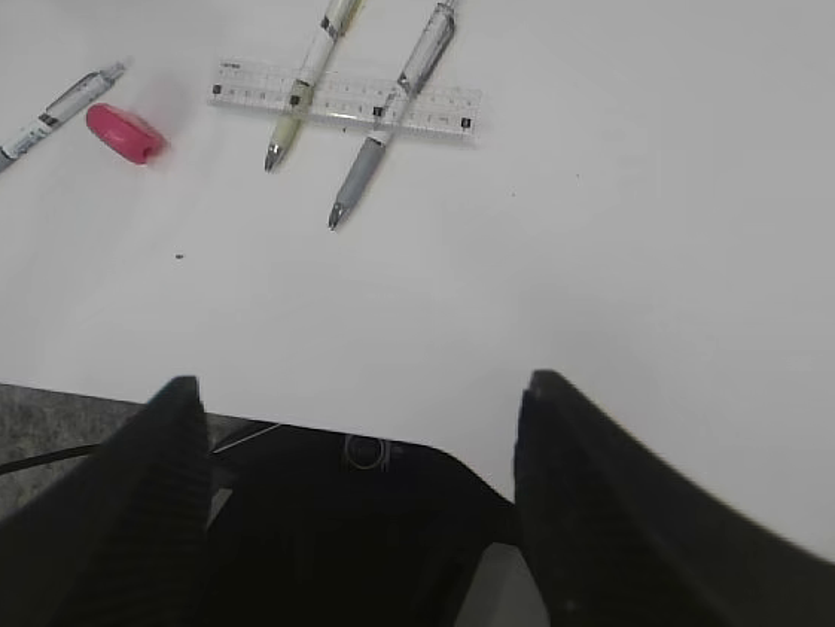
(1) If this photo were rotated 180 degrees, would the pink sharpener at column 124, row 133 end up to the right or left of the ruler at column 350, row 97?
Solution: right
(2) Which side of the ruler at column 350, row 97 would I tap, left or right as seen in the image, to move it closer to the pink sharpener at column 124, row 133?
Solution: right
